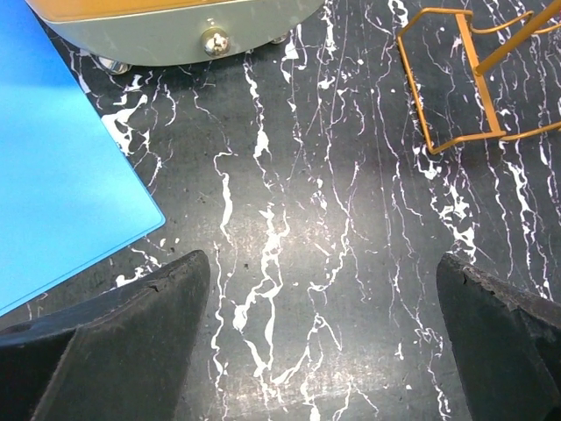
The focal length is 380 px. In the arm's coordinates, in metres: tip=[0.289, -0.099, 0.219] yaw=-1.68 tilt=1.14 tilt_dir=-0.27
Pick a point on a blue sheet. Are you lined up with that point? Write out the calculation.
Blue sheet: at (60, 205)
Where the gripper would land if lowered vertically: (246, 283)
Gap right in the image ~ -0.150 m
Gap up in the image ~ 0.056 m
Image right, in the arm's axes = (cos(yaw), sin(yaw)) = (cos(-1.68), sin(-1.68)) = (-0.109, -0.994)
Image up, in the arm's axes = (-sin(yaw), cos(yaw)) = (0.994, -0.109)
Move = gap right * image right + gap up * image up = -0.150 * (-0.109, -0.994) + 0.056 * (0.994, -0.109) = (0.072, 0.143) m
New position = tip + move = (0.289, -0.099) + (0.072, 0.143) = (0.361, 0.044) m
Distance to move = sqrt(0.072**2 + 0.143**2) = 0.160 m
Lined up (within 0.02 m)? 0.160 >= 0.02, so no
